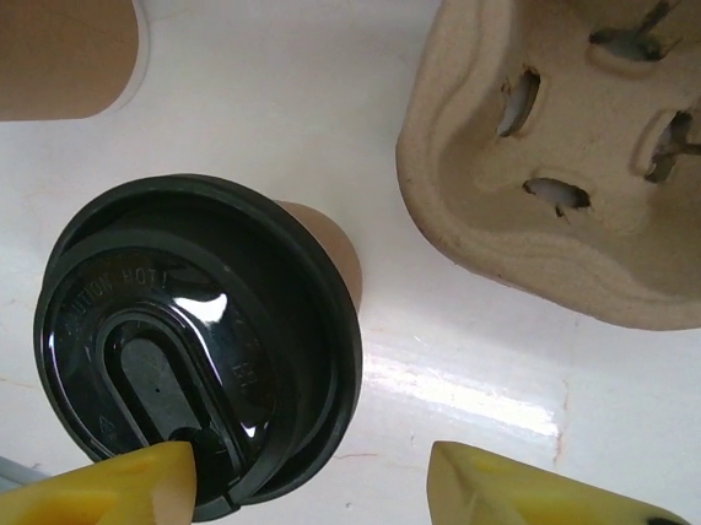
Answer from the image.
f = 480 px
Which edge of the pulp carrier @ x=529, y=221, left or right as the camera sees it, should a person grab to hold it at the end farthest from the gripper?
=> right
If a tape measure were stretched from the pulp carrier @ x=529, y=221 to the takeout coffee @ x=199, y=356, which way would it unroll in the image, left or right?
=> left
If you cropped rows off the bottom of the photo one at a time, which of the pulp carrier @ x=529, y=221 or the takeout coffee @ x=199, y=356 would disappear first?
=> the takeout coffee
